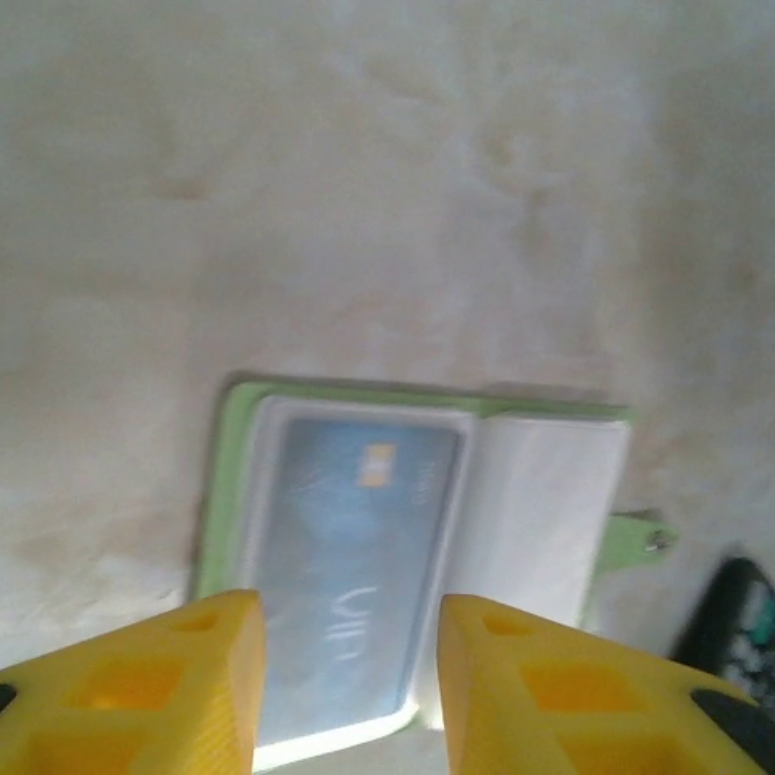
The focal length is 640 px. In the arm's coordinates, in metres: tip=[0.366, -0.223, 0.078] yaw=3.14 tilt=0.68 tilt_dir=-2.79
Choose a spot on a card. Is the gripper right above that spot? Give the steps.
Card: at (354, 549)
Going straight down, the gripper lands at: (188, 497)
Gap right in the picture ≈ 0.039 m
Gap up in the picture ≈ -0.020 m
Picture right, in the arm's axes = (cos(yaw), sin(yaw)) = (cos(3.14), sin(3.14)) = (-1.000, 0.002)
Picture up, in the arm's axes = (-sin(yaw), cos(yaw)) = (-0.002, -1.000)
Move = gap right × picture right + gap up × picture up = 0.039 × (-1.000, 0.002) + (-0.020) × (-0.002, -1.000) = (-0.039, 0.020) m
Goal = tip + move = (0.366, -0.223) + (-0.039, 0.020) = (0.327, -0.203) m
Length of the move = √((-0.039)² + 0.020²) = 0.044 m
Lined up (within 0.02 m)? 0.044 ≥ 0.02, so no
